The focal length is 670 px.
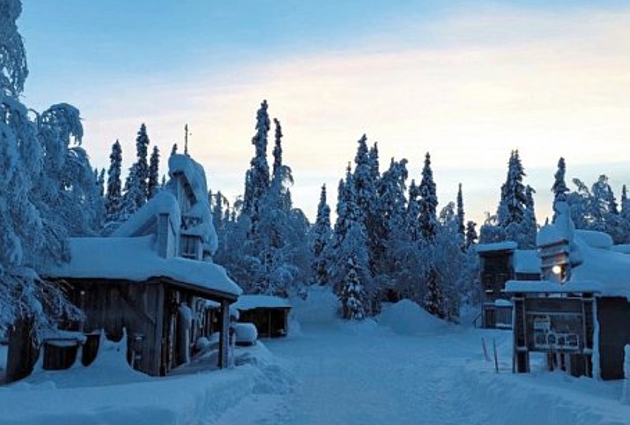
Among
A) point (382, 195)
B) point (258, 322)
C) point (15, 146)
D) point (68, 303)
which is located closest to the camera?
point (15, 146)

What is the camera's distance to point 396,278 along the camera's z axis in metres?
64.3

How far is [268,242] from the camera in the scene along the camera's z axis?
5792cm

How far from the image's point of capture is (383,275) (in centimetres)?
6454

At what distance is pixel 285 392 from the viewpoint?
64.7 feet

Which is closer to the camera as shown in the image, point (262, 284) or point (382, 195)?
point (262, 284)

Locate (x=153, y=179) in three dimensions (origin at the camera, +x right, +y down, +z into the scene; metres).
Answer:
(-18.01, -3.63, 74.21)

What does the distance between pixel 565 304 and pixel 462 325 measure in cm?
3604

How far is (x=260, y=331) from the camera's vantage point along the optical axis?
46.7 metres

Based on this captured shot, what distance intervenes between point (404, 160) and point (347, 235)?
18496 mm

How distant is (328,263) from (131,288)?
41950 mm

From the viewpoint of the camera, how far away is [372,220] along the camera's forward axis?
2650 inches

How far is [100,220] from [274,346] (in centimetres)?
2162

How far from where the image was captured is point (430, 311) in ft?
200

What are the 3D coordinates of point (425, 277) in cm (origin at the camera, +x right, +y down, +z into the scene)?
(1024, 599, 6250)

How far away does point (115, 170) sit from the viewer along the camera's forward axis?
74.3m

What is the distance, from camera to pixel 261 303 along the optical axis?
45128 mm

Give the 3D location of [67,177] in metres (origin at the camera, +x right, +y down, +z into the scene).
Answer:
(-7.69, -1.10, 20.66)

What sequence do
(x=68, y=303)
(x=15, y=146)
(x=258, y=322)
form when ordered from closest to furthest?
(x=15, y=146)
(x=68, y=303)
(x=258, y=322)

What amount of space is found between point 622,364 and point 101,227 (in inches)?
1713

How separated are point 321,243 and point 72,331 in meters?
50.2

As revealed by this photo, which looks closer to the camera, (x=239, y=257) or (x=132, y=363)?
(x=132, y=363)

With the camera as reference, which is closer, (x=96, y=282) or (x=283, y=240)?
(x=96, y=282)
